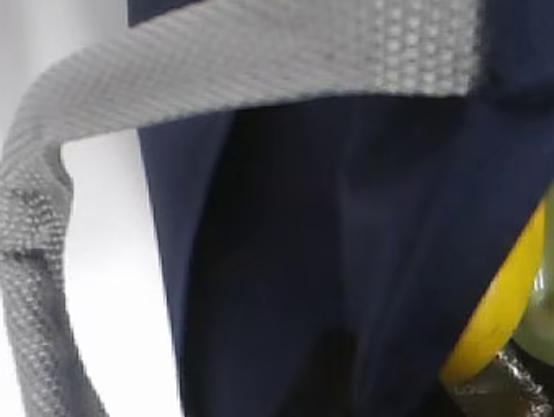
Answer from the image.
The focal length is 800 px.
**Which of the point at (123, 278) or the point at (424, 66) is the shorter distance from the camera?**
The point at (424, 66) is the nearer one.

**What depth does the camera see the point at (406, 33) at in centimetres?**
Estimated at 9.2 centimeters.

**Can you tell if the point at (375, 71) is closer to the camera than the point at (93, 17)? Reply YES or NO.**
YES

**Give me the range from the camera to the point at (394, 380). [centimetres]**
Estimated at 9.7 centimeters.

**Please verify whether the lens is less than 51 centimeters from the point at (107, 365). Reply YES or NO.**
YES

